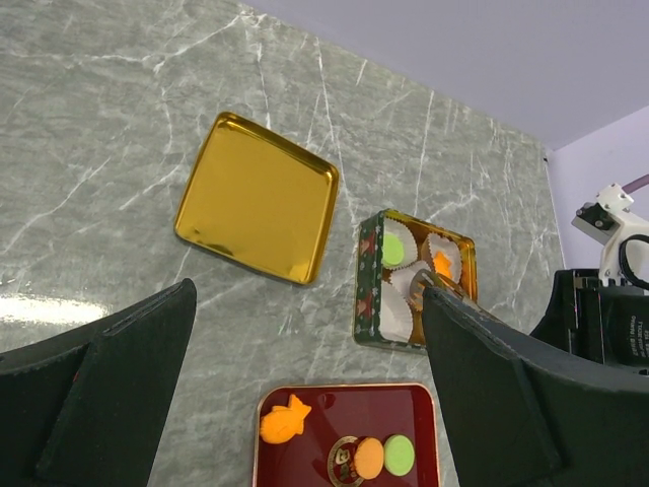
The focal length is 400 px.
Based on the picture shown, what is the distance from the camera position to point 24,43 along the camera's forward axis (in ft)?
1.306

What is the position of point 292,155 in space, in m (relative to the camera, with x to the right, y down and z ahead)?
(-0.040, -0.119, 0.522)

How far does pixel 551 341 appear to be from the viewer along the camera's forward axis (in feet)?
1.129

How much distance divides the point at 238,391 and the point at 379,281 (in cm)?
20.2

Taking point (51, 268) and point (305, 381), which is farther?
point (305, 381)

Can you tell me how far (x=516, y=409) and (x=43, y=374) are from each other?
0.088m

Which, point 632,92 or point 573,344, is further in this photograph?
point 632,92

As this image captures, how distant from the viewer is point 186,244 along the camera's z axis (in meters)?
0.425

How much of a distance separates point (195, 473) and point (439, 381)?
0.338 metres

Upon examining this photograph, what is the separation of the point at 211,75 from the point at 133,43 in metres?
0.092

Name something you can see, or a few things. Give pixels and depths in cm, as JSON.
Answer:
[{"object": "green cookie", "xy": [393, 247], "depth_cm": 54.6}]

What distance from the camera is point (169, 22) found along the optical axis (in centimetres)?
48.8

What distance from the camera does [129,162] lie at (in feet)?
1.372

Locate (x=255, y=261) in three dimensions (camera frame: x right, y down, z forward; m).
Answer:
(-0.078, 0.017, 0.458)

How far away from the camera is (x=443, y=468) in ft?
1.685

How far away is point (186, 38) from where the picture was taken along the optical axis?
0.494 m

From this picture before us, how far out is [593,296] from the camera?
31.2 cm

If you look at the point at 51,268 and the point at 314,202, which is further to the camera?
the point at 314,202
